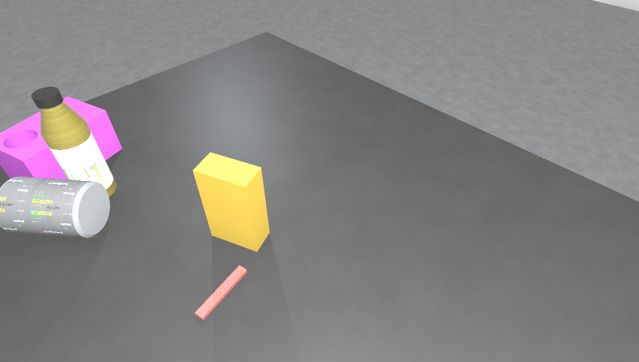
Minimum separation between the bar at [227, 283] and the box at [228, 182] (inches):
1 in
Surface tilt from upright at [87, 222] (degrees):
0 deg
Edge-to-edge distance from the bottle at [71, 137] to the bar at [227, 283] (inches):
10 in
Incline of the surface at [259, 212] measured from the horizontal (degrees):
90 deg
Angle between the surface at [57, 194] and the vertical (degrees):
76 deg
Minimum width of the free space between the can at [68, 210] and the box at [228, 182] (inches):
6 in
